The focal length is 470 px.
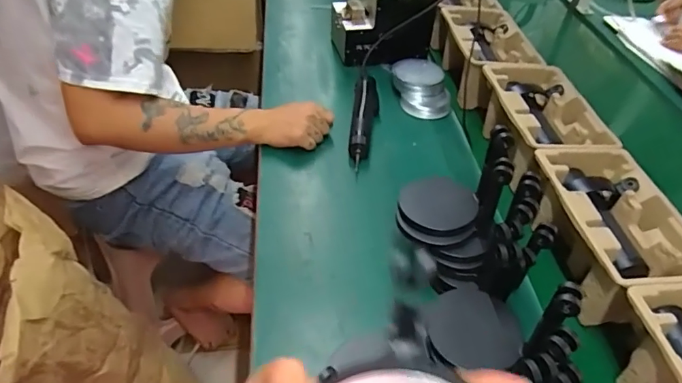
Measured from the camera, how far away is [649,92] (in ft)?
4.11

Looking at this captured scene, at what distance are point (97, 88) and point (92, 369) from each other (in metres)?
0.47

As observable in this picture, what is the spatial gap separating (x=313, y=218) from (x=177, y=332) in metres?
0.69

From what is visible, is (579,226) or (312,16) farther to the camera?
(312,16)

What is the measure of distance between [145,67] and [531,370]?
1.970 feet

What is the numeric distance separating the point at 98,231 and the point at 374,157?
539 mm

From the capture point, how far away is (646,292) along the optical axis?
47.7 cm

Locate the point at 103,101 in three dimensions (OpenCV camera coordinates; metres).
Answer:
(-0.320, -0.123, 0.657)

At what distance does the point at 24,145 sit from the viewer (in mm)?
802

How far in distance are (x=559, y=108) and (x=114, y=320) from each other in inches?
32.76

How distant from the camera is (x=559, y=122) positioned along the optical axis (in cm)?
73.9

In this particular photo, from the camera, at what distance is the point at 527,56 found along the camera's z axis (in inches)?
32.28

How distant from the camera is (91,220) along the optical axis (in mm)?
899

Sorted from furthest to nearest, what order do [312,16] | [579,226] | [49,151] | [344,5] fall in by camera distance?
[312,16]
[344,5]
[49,151]
[579,226]

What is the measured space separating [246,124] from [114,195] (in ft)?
0.99

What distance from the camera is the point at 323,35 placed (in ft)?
3.18

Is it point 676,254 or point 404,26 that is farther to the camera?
point 404,26

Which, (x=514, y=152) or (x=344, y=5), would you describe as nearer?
(x=514, y=152)

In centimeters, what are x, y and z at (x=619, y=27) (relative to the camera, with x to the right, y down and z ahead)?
(72.2, -42.4, 115.8)

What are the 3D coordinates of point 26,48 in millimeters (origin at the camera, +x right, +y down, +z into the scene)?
(-464, -213, 722)

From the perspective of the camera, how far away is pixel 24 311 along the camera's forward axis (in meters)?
0.65

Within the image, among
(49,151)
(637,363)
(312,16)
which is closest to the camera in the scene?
(637,363)

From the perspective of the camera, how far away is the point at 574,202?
0.57 meters
